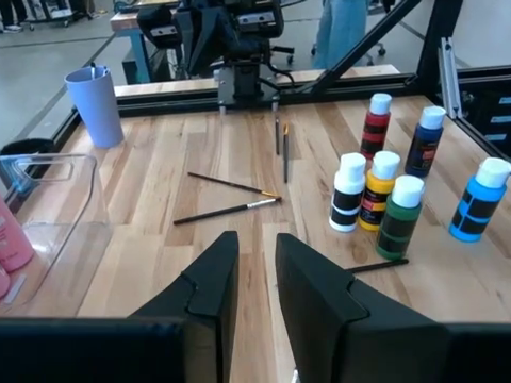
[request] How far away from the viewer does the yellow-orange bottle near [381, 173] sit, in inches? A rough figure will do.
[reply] Approximately 15 in.
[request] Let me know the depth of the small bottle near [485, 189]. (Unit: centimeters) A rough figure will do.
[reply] The depth is 36 cm.
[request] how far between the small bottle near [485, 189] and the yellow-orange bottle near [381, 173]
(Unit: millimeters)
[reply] They're about 104 mm apart.
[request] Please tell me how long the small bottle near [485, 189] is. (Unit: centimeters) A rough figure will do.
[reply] I'd guess 10 cm.
